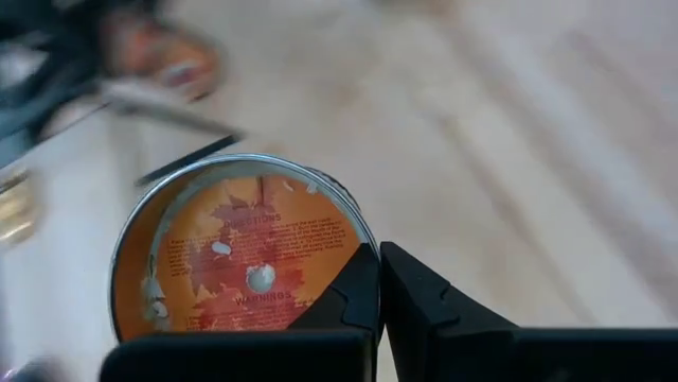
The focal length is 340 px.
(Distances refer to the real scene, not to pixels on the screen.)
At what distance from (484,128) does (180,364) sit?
0.283 m

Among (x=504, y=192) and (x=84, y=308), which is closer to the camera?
(x=504, y=192)

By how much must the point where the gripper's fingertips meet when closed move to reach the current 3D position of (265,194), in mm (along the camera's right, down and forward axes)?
(-36, -19, 5)

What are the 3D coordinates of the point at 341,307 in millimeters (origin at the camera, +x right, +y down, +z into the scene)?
(0, 21, 65)

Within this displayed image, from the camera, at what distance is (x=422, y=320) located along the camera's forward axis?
0.207 ft

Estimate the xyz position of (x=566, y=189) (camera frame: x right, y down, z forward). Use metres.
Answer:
(0.166, -0.004, 0.252)

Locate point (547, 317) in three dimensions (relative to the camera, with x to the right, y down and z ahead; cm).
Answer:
(15.4, 9.2, 25.5)

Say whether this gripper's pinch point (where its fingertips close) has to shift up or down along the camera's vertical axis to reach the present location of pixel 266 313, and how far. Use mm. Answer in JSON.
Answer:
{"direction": "down", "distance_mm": 20}

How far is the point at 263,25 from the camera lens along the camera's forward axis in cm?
36.9

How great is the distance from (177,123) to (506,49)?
0.362 meters

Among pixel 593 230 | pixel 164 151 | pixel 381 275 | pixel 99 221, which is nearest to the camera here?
pixel 381 275

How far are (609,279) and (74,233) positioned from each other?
2.067ft

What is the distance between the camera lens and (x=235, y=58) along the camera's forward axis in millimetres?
382

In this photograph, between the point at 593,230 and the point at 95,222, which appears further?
the point at 95,222

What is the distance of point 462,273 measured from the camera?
0.917 ft

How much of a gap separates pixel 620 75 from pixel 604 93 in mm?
15

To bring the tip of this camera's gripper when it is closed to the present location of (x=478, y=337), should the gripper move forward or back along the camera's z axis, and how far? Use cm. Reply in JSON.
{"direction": "back", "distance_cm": 6.6}

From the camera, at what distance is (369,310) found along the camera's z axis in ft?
0.212

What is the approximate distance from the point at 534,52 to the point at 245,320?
0.918 ft

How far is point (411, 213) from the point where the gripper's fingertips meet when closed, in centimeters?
19.5

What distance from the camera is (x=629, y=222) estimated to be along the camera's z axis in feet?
0.775

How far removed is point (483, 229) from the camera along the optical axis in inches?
10.79

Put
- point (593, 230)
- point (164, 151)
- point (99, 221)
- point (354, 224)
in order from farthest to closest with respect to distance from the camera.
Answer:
1. point (99, 221)
2. point (164, 151)
3. point (593, 230)
4. point (354, 224)

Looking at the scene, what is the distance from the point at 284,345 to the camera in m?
0.035

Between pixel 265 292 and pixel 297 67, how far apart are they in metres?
0.287

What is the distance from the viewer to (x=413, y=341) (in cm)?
6.9

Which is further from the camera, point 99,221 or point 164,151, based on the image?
point 99,221
